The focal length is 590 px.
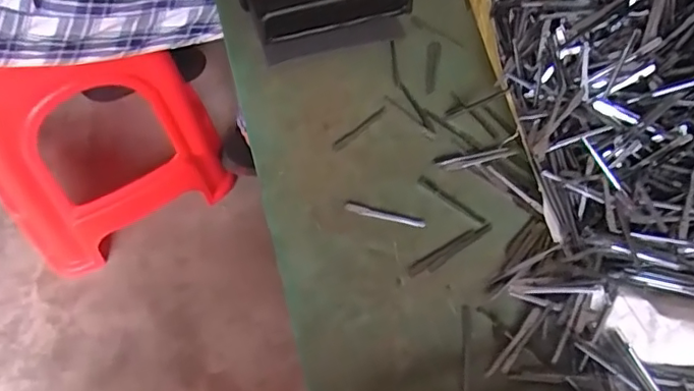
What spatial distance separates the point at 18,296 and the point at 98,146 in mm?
355

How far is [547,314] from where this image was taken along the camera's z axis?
1.478 ft

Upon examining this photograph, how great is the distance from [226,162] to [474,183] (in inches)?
29.50

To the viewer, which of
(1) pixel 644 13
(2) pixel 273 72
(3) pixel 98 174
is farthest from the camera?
(3) pixel 98 174

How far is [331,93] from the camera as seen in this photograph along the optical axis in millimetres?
588

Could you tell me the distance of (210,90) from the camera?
140.3 centimetres

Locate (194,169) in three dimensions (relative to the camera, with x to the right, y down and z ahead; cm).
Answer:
(-29.2, -5.0, 113.0)

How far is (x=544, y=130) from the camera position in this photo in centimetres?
51.3

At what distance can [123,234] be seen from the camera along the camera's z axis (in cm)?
119.4

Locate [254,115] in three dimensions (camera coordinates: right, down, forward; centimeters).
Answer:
(-9.2, -8.0, 58.8)

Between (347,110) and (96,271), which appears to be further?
(96,271)

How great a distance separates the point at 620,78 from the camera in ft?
1.647

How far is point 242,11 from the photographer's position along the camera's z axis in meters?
0.661

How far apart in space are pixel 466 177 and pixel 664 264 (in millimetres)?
172

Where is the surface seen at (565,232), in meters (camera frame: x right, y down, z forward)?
(0.176, 0.030, 0.475)

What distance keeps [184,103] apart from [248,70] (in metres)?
0.514

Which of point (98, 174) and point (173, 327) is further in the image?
point (98, 174)

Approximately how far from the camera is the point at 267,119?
58.4 cm

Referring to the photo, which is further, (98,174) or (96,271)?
(98,174)

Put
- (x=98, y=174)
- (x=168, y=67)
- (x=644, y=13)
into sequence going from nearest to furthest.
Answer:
1. (x=644, y=13)
2. (x=168, y=67)
3. (x=98, y=174)

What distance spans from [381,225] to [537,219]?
133 mm

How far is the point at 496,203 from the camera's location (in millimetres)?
512

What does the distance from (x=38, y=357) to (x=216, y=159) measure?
48.6cm
